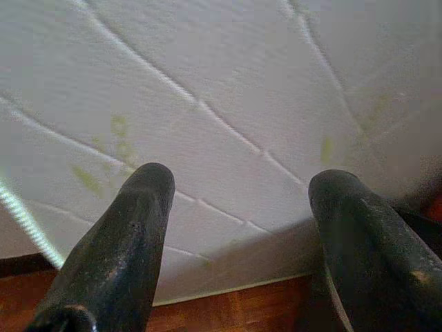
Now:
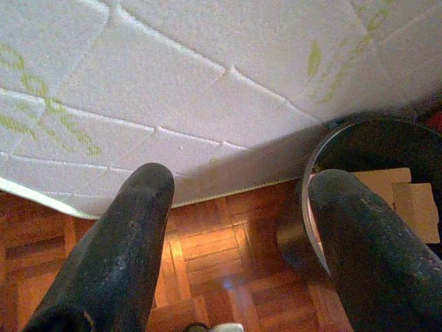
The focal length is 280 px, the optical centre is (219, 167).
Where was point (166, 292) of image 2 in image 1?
out of view
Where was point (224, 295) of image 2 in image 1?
out of view
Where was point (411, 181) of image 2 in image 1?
hidden
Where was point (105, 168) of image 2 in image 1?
hidden
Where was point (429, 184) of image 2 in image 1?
out of view
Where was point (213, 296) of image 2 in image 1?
out of view
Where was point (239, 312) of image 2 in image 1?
out of view
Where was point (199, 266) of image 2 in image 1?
out of view
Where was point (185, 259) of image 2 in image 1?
out of view
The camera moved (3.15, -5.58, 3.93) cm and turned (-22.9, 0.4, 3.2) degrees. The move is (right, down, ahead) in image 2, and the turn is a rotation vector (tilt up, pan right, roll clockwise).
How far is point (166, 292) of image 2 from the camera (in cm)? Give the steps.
Same point in image 1: out of view, so can't triangulate
Estimated depth ≈ 58.7 cm
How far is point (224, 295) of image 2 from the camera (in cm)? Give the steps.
Same point in image 1: out of view, so can't triangulate
Estimated depth ≈ 58.9 cm
